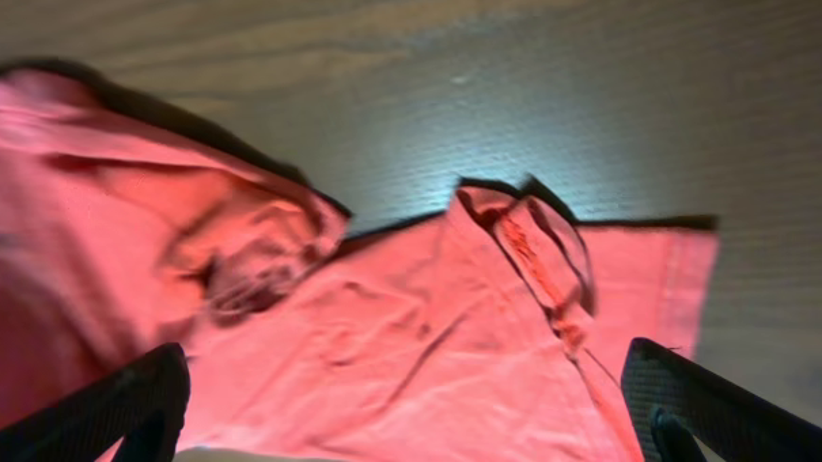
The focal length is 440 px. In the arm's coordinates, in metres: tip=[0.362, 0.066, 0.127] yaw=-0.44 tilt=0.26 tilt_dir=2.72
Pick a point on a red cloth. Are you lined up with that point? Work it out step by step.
Red cloth: at (428, 351)
Where the gripper would land: (478, 171)
Gap right in the image ≈ -0.020 m
Gap up in the image ≈ -0.117 m
Image right, in the arm's axes = (cos(yaw), sin(yaw)) = (cos(-0.44), sin(-0.44)) = (0.905, -0.426)
Image up, in the arm's axes = (-sin(yaw), cos(yaw)) = (0.426, 0.905)
Move = gap right × image right + gap up × image up = -0.020 × (0.905, -0.426) + (-0.117) × (0.426, 0.905) = (-0.068, -0.097) m
New position = tip + move = (0.362, 0.066) + (-0.068, -0.097) = (0.294, -0.031) m
Distance to move = √((-0.068)² + (-0.097)²) = 0.118 m
Lined up (within 0.02 m)? 0.118 ≥ 0.02, so no
